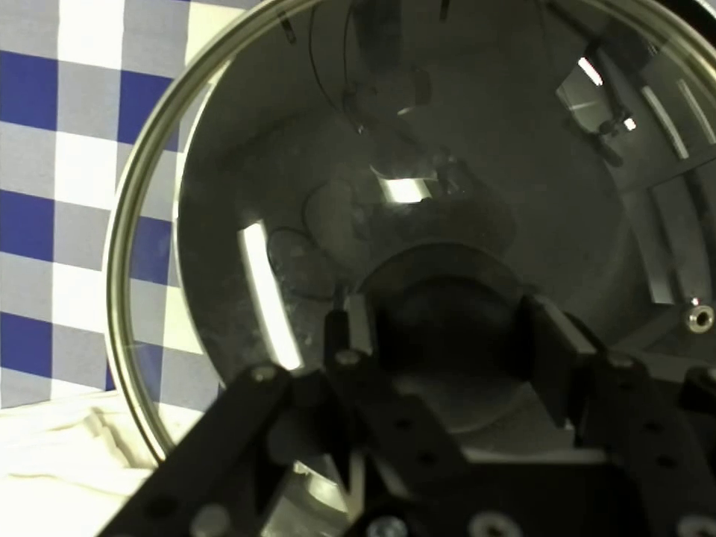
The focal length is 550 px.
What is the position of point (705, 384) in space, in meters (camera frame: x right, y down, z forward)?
(0.074, 0.025, 0.119)

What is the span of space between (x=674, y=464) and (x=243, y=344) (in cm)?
15.9

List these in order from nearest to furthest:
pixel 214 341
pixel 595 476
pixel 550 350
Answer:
1. pixel 595 476
2. pixel 550 350
3. pixel 214 341

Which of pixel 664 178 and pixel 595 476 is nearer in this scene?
pixel 595 476

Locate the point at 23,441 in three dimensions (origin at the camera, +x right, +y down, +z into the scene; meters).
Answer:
(-0.237, 0.122, 0.381)

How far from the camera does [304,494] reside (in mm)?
217

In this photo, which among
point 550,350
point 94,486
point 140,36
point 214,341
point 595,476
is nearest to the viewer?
point 595,476

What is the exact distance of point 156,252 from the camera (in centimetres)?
35.5

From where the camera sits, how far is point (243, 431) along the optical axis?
99mm

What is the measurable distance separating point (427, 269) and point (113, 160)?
26.0 centimetres

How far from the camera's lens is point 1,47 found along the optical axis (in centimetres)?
33.4

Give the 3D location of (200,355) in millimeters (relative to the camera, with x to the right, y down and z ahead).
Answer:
(-107, 59, 369)

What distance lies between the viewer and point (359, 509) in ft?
0.35

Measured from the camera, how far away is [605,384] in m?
0.12

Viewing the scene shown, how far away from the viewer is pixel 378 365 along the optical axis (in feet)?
0.41

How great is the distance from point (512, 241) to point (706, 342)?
0.08 metres

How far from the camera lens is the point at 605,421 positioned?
0.11 metres

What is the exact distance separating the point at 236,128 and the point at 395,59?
64mm

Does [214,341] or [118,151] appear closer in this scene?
[214,341]

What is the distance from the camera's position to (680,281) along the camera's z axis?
0.20 m

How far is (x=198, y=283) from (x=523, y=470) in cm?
15.4

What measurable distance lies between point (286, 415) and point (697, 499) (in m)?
0.07

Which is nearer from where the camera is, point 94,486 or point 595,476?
point 595,476
